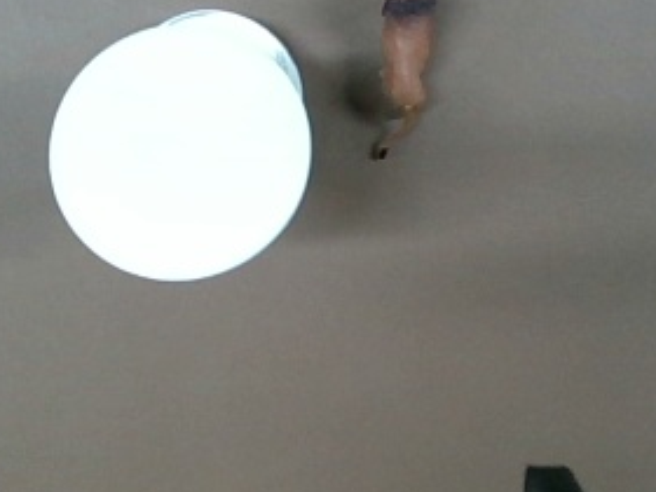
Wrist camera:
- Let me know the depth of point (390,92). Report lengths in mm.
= 577
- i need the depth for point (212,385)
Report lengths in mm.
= 658
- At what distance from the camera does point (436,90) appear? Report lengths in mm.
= 615
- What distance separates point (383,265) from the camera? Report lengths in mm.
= 641
